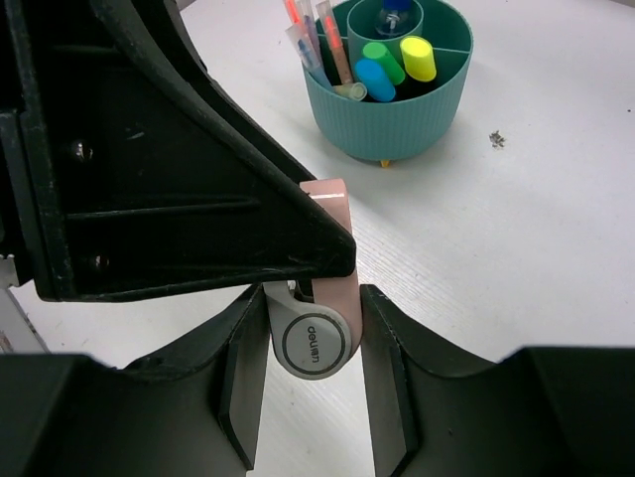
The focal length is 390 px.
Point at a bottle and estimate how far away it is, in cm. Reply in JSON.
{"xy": [393, 24], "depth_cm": 32.8}
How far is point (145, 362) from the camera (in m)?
0.075
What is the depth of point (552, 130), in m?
0.386
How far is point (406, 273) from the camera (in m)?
0.339
